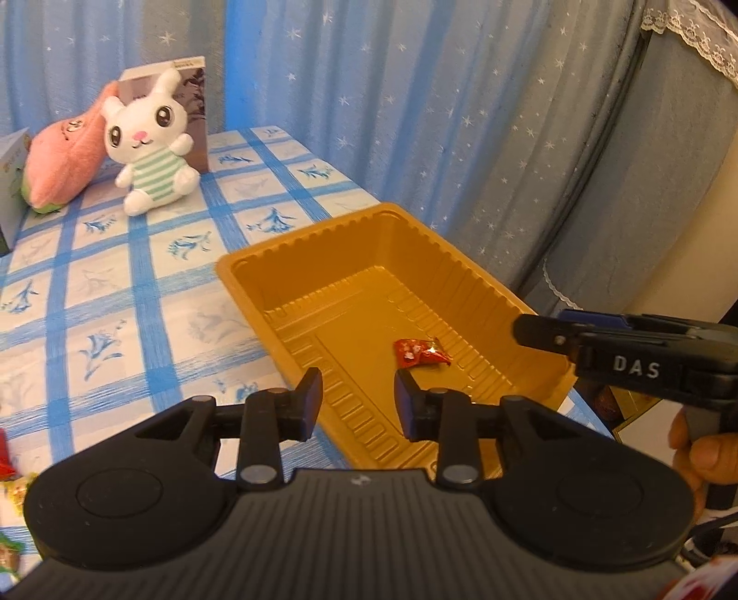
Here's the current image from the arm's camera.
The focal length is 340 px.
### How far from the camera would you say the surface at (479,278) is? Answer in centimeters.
The camera is 31.7 centimeters from the surface at (479,278).

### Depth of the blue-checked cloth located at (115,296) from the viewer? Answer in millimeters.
Roughly 301 millimeters from the viewpoint.

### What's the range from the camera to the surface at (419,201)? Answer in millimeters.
That's 993 millimeters.

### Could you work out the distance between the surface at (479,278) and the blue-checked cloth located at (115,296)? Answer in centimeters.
Roughly 37.5 centimeters.

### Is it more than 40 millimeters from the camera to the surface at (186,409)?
yes

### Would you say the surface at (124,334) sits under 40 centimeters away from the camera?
yes

